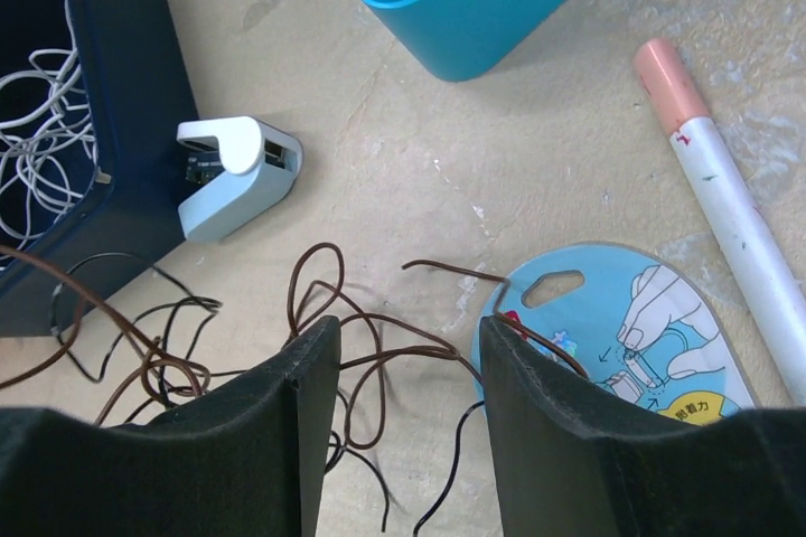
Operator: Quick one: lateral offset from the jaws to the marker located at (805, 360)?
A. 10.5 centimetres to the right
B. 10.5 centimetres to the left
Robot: A
